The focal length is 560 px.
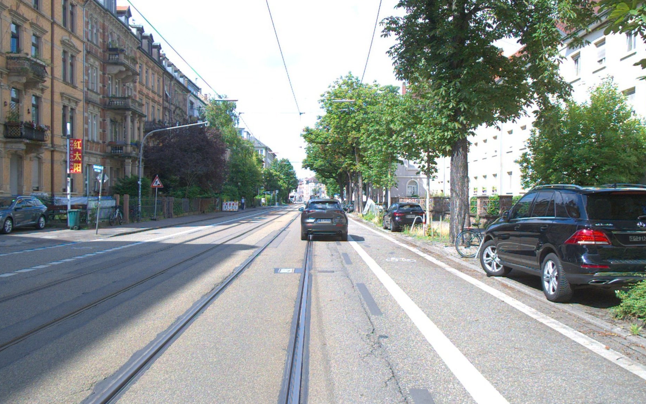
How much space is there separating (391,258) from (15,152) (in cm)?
2584

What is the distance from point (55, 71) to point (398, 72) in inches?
1057

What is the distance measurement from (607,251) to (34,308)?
8104 mm

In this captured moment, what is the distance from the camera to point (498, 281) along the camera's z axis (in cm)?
1091

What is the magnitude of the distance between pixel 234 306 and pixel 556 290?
5.02 metres

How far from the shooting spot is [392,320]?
23.4ft

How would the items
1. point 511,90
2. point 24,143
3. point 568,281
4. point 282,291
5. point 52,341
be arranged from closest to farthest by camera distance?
point 52,341 < point 568,281 < point 282,291 < point 511,90 < point 24,143

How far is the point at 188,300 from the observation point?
8.40 metres

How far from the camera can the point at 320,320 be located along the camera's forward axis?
7.19 m

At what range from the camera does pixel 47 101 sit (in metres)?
36.5

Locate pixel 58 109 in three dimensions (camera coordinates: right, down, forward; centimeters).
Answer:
(-1767, -589, 3771)

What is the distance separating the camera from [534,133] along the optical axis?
2516cm

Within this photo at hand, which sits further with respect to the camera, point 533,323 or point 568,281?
point 568,281

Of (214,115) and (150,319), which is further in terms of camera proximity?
(214,115)

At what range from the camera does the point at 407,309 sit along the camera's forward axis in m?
7.86

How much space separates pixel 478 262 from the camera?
13.7m

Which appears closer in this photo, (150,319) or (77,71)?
(150,319)

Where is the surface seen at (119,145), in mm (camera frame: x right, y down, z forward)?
(-16766, -4457, 46404)

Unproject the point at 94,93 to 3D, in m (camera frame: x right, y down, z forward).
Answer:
(-17.82, -8.03, 43.93)

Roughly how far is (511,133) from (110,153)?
32.0 metres

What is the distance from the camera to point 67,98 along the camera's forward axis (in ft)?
127

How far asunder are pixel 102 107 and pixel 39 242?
27.5m

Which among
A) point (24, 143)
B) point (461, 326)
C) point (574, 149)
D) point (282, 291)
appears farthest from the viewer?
point (24, 143)
